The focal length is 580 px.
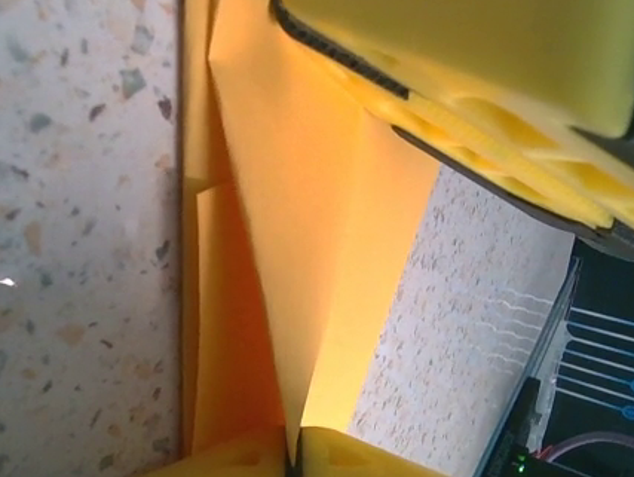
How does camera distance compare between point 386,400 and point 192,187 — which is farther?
point 386,400

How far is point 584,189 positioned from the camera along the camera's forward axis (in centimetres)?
6.9

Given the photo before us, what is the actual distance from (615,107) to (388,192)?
73 mm

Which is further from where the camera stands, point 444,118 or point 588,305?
point 588,305

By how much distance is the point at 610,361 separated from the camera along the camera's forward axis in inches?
25.69

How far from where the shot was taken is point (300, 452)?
78 mm

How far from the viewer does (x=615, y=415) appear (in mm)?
664

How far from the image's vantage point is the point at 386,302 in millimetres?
138

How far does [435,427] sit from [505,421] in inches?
8.49

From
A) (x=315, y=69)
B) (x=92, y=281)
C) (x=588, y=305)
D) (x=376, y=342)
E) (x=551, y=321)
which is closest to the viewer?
(x=92, y=281)

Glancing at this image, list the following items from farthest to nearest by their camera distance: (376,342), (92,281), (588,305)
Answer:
1. (588,305)
2. (376,342)
3. (92,281)

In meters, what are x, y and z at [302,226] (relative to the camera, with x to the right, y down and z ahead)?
(-0.002, -0.002, 0.088)

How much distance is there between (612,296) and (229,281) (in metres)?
0.649

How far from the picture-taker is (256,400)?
8.9 centimetres

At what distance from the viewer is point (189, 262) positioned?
0.072 metres

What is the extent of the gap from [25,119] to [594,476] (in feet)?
1.376

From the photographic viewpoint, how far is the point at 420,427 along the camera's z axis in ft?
0.656

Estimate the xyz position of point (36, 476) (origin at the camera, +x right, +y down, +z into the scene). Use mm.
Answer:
(-30, 25, 59)

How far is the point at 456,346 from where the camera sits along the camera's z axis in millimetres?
219

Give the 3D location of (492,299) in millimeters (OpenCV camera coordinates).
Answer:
(77, 27, 260)

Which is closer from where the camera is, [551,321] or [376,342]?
[376,342]

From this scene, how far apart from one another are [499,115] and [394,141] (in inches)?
1.98
